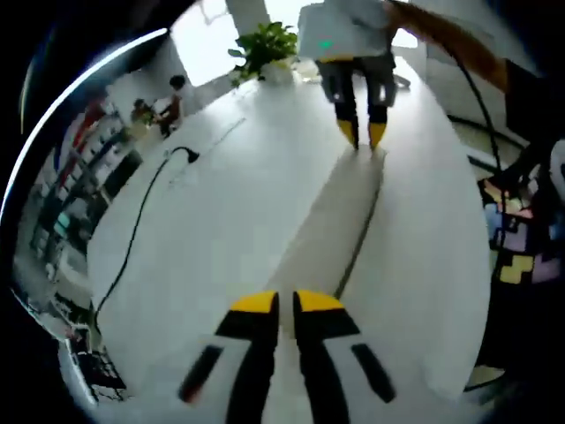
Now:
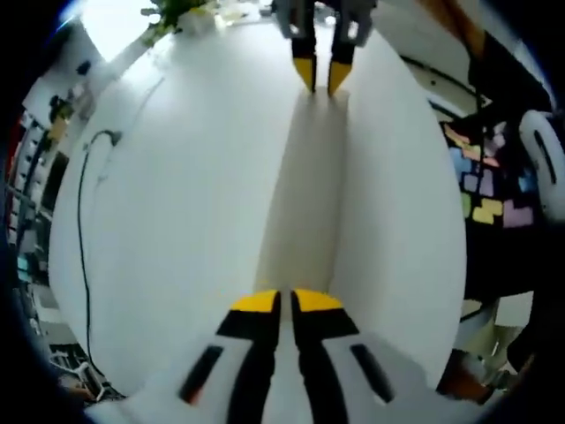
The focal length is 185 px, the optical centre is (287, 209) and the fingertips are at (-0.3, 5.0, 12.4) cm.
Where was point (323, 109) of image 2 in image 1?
[363, 164]
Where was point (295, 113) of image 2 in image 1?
[337, 164]
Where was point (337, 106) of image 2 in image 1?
[376, 161]
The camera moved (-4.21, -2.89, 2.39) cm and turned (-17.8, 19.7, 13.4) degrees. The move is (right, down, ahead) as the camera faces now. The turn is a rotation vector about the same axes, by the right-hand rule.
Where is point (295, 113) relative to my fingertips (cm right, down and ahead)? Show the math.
Same point in image 1: (337, 164)
Lens distortion: small
Corrected for the turn = (337, 164) rotated by (17.8, -19.7, -13.4) degrees = (254, 93)
Disparity in x = 254 - 295 = -41 px
Pixels from centre = 254 - 287 = -33 px
Depth = (focal length * move right - pixels from centre * move ahead) / disparity = (185 * (-4.21) - (-33) * 2.39) / (-41) = (-778.85 - (-78.87)) / (-41) = -699.98 / (-41) = 17.1 cm
Right of the camera ~ 0.8 cm
Down from the camera ~ -9.8 cm
From the fingertips = (right, down, depth) - fingertips = (0.8, -9.8, 17.1) - (-0.3, 5.0, 12.4) = (1.1, -14.8, 4.7) cm
Between the fingers? no
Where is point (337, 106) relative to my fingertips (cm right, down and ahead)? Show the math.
Same point in image 1: (376, 161)
Lens distortion: noticeable, but triangulation still works here
Corrected for the turn = (376, 161) rotated by (17.8, -19.7, -13.4) degrees = (293, 86)
Disparity in x = 293 - 337 = -44 px
Pixels from centre = 293 - 287 = 6 px
Depth = (focal length * move right - pixels from centre * move ahead) / disparity = (185 * (-4.21) - 6 * 2.39) / (-44) = (-778.85 - 14.34) / (-44) = -793.19 / (-44) = 18.0 cm
Right of the camera ~ 5.7 cm
Down from the camera ~ -11.6 cm
From the fingertips = (right, down, depth) - fingertips = (5.7, -11.6, 18.0) - (-0.3, 5.0, 12.4) = (6.0, -16.6, 5.6) cm
Between the fingers? no
